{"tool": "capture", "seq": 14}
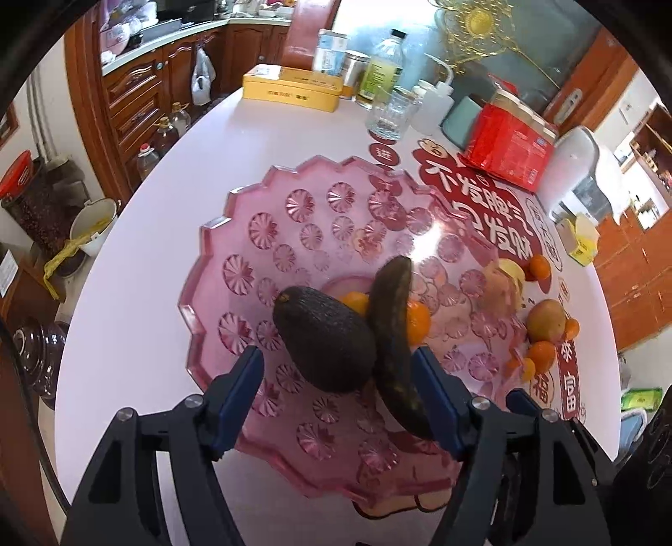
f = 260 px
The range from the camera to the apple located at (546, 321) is 25.1 cm.
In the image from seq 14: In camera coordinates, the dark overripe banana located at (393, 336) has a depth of 17.7 cm.
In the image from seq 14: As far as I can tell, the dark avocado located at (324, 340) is 15.3 cm from the camera.
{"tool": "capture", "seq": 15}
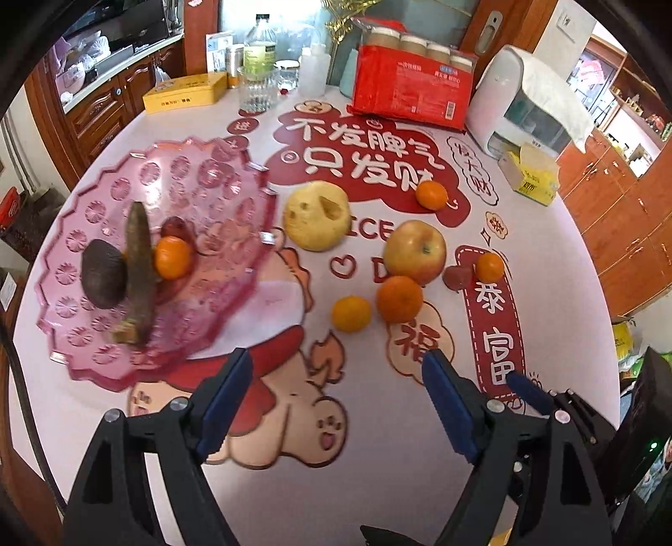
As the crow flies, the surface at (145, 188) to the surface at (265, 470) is 32.9 cm.
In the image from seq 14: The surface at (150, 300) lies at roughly 18.5 cm from the camera.
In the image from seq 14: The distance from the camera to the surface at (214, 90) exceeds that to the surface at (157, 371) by 112.3 cm.
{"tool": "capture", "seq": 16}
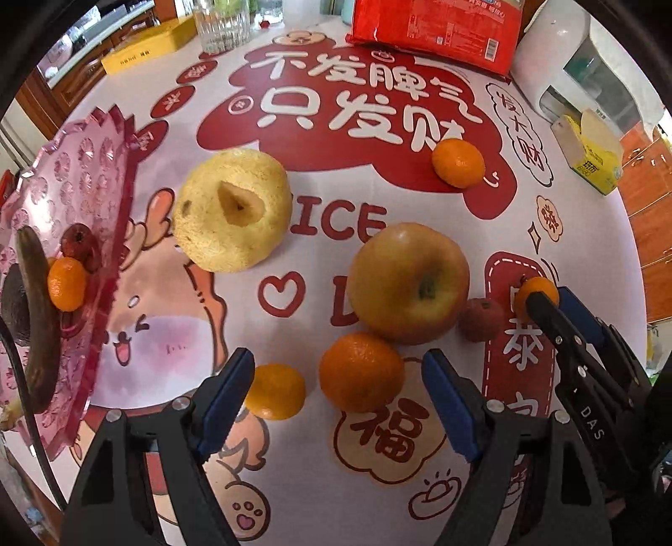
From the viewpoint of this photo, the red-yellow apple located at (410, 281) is 11.2 cm away.
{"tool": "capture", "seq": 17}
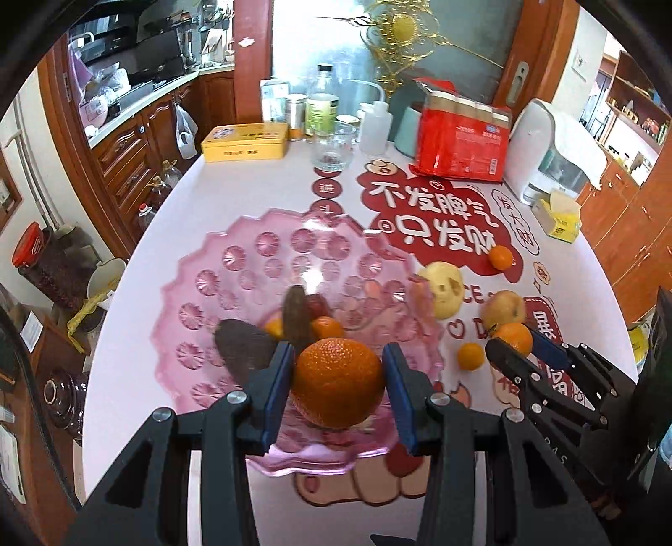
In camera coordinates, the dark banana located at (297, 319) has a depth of 22.7 cm.
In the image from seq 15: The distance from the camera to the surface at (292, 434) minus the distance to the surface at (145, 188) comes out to -4.5 cm.
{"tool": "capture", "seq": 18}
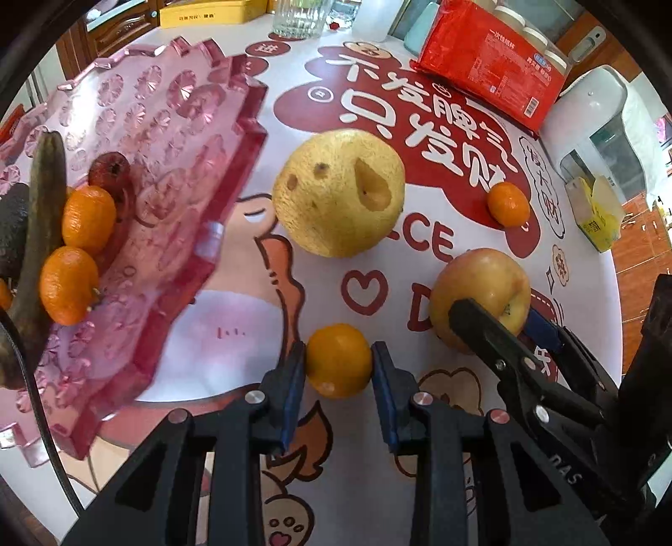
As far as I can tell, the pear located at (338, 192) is 10.4 cm from the camera.
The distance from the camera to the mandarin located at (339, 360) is 10.7 cm.
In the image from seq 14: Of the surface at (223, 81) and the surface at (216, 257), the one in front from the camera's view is the surface at (216, 257).
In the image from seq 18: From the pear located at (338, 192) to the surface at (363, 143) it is 3.4 cm.
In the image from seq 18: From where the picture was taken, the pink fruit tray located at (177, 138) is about 12.0 cm away.
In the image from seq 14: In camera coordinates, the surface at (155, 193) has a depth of 23.2 cm.
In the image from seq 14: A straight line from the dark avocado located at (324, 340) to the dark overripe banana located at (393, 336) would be 5.3 cm long.
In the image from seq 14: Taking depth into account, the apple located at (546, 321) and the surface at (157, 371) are 42.8 cm apart.
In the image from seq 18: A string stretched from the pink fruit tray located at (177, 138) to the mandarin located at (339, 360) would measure 16.0 cm.
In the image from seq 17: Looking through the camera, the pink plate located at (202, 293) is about 25.1 cm away.
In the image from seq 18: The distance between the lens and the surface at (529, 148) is 31.7 cm.
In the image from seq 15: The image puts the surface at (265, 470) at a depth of 17.1 cm.
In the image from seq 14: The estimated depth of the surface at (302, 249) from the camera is 22.2 cm.
